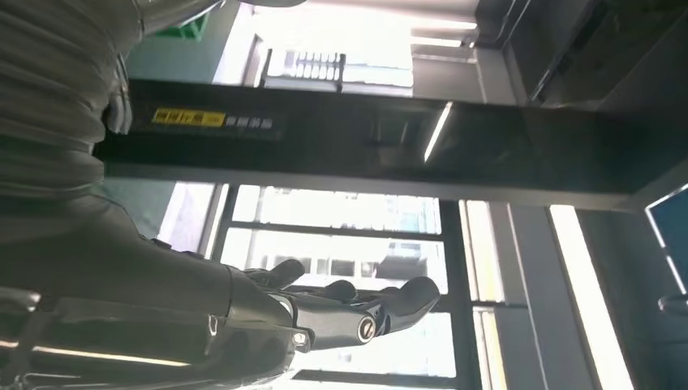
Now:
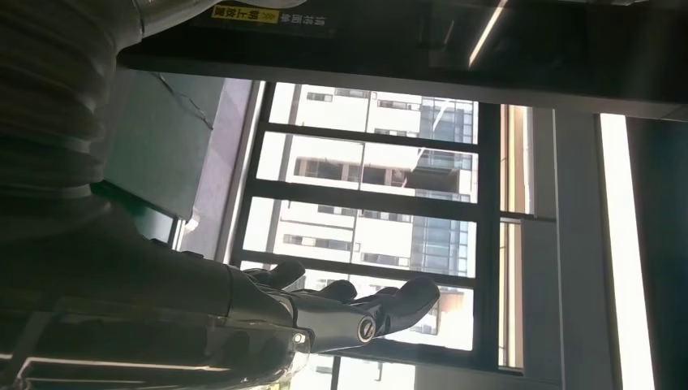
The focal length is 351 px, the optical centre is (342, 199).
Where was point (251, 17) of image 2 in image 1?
[194, 121]
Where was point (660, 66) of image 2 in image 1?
[598, 160]
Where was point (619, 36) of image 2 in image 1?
[556, 134]
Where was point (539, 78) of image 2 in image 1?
[491, 173]
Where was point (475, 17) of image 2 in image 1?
[421, 118]
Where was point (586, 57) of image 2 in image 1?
[530, 152]
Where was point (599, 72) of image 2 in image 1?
[545, 166]
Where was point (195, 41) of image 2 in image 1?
[135, 143]
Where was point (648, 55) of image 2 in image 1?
[585, 151]
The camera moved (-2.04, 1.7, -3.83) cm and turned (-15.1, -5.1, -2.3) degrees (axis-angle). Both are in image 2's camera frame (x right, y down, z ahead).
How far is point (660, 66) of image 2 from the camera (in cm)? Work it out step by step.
Match in image 1: (598, 160)
Lens distortion: small
Without the rotation = (598, 160) rotated by (15.1, 5.1, 2.3) degrees = (673, 67)
Disparity in x = 673 − 660 = 13 px
Pixels from centre = 673 − 342 = 331 px
Depth = (focal length × move right − pixels from centre × move ahead) / disparity = (351 × (-2.04) − 331 × (-3.83)) / 13 = (-716.04 − (-1267.73)) / 13 = 551.69 / 13 = 42.4 cm
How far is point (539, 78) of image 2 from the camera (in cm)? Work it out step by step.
Match in image 1: (491, 173)
Lens distortion: small
Without the rotation = (491, 173) rotated by (15.1, 5.1, 2.3) degrees = (542, 80)
Disparity in x = 542 − 539 = 3 px, too small to triangulate
Depth by eye ≈ 43.8 cm
